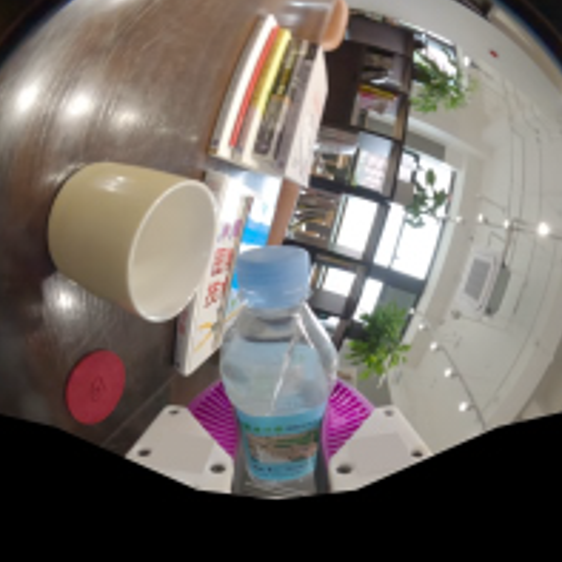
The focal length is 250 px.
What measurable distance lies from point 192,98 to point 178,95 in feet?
0.075

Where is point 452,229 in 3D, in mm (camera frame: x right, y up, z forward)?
(3930, 1140, 4634)

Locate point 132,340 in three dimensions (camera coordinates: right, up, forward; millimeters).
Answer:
(-158, -65, 228)

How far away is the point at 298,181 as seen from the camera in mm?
395

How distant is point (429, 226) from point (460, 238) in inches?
34.07

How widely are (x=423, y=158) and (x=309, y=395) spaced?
20.906 feet

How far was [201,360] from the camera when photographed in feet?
1.214

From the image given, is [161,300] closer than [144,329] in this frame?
Yes

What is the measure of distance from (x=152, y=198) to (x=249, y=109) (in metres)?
0.240

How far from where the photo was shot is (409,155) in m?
4.703

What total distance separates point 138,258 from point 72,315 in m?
0.074

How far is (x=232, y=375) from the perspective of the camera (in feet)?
0.318

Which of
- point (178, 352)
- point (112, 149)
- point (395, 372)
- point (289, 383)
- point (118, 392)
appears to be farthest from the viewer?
point (395, 372)

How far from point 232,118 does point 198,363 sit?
13.76 inches

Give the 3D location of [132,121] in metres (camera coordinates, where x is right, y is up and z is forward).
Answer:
(-0.112, 0.119, 0.132)

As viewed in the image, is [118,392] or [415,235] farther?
[415,235]

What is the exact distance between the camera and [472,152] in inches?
150.62

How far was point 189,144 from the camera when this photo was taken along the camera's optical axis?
0.707 ft

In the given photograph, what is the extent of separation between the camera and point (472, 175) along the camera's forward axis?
4.060 metres

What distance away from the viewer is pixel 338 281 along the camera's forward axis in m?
5.638

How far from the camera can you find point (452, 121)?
3564 mm

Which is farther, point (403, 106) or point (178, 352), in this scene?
point (403, 106)

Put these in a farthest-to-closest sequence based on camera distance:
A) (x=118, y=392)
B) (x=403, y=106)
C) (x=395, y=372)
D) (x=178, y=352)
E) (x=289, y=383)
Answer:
(x=395, y=372)
(x=403, y=106)
(x=178, y=352)
(x=118, y=392)
(x=289, y=383)
